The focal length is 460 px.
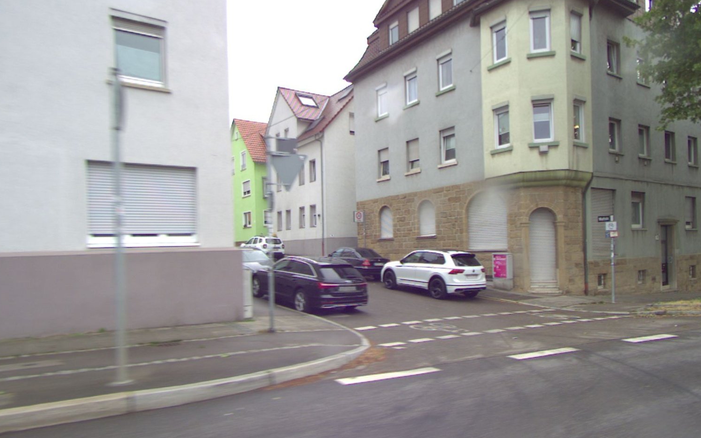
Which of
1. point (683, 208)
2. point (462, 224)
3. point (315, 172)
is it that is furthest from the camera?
point (315, 172)

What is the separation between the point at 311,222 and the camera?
31930 mm

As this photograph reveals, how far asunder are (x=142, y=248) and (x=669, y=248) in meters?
24.1

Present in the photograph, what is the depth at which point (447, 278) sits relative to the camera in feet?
51.4

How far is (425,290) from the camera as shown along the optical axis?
17325mm

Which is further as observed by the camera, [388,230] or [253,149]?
[253,149]

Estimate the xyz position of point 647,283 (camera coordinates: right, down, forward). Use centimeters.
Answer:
(1368, 286, 2140)

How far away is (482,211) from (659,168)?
9782 mm

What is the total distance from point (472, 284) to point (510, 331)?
679 centimetres

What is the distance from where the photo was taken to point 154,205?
9.75m

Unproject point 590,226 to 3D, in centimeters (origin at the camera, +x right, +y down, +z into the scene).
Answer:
(994, 31, 1931)

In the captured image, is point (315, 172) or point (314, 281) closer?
point (314, 281)

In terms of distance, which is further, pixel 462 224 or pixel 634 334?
pixel 462 224

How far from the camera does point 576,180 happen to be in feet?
59.6

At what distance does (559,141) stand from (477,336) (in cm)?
1139

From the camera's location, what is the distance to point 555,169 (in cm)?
1739

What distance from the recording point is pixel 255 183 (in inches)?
1607

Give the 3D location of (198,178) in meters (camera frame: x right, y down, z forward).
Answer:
(-3.36, -0.85, 10.14)

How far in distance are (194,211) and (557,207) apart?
13646 millimetres

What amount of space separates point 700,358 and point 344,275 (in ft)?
25.5

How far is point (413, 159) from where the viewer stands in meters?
23.8

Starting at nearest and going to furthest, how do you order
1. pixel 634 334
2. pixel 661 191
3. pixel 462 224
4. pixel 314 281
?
1. pixel 634 334
2. pixel 314 281
3. pixel 462 224
4. pixel 661 191

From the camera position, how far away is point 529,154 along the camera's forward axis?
17.5 meters
